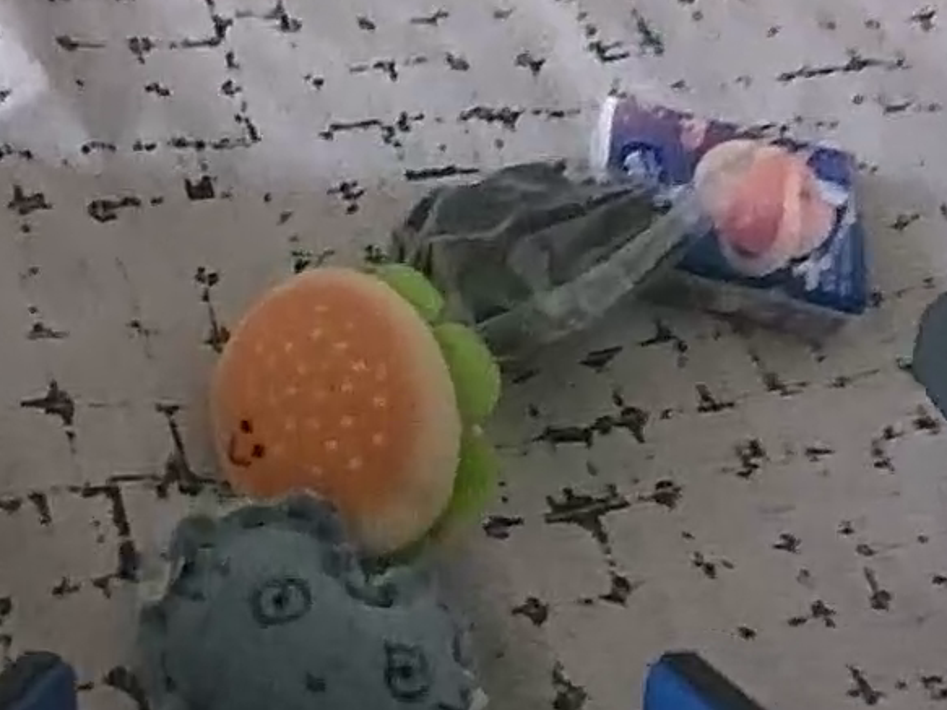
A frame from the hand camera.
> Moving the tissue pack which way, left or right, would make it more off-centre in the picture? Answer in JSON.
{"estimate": "right"}
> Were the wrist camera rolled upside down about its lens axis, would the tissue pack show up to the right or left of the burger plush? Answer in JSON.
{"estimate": "left"}
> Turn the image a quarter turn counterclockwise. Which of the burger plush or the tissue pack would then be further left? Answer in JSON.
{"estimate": "the tissue pack"}
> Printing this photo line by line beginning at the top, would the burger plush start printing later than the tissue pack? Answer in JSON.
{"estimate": "yes"}
